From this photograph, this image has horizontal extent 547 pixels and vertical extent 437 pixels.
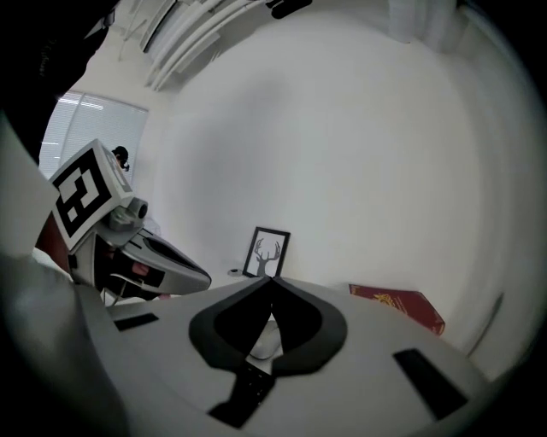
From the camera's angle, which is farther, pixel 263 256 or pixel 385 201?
pixel 263 256

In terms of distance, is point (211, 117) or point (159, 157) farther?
point (159, 157)

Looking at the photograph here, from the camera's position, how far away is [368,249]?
34.9 cm

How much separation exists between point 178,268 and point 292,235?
40.2cm

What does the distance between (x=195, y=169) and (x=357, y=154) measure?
0.920m

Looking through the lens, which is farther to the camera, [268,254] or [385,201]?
[268,254]

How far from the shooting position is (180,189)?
876 millimetres

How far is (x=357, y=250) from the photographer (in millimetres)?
366

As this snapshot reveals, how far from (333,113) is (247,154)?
400mm

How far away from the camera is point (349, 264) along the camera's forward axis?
1.236ft

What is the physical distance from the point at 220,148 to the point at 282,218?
1.781ft

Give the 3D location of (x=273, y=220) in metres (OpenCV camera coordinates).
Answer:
(-0.002, 0.016, 0.506)

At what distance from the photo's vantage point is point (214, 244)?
0.685 meters

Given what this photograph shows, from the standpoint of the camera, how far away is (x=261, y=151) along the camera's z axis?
523mm

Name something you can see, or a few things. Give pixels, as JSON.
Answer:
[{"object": "mouse", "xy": [263, 344]}]

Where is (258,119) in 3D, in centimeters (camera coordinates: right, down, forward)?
(-7.5, -46.0, 52.8)

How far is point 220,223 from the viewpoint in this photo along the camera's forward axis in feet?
2.153

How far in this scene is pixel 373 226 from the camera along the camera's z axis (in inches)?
13.49
